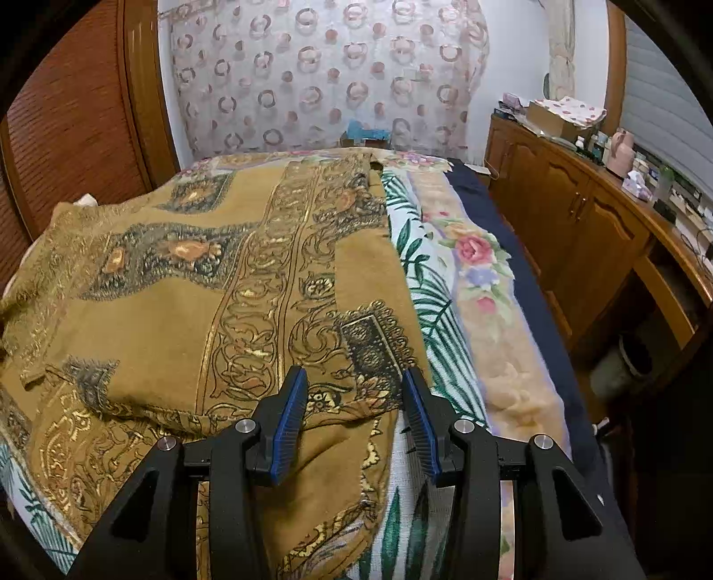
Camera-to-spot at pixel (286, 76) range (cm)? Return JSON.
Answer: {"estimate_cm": 137.6}
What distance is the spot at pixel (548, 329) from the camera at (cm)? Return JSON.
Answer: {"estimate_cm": 53.5}
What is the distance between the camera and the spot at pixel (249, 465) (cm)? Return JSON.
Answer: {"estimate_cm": 6.3}
